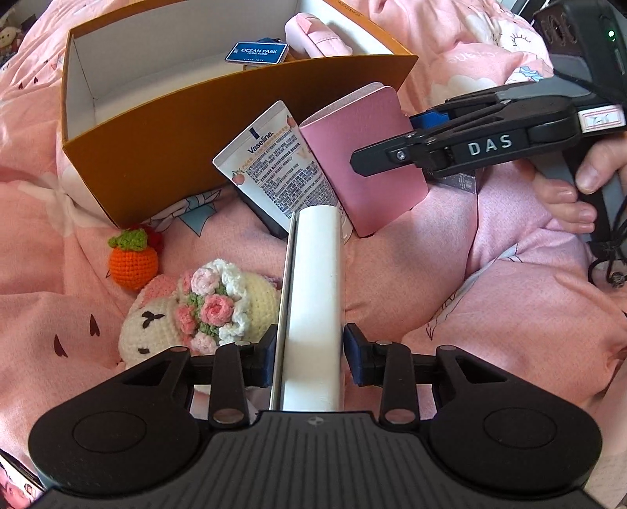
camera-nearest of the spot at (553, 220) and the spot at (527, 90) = The spot at (527, 90).
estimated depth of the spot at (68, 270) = 195 mm.
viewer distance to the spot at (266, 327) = 158 mm.
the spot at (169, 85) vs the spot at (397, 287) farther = The spot at (169, 85).
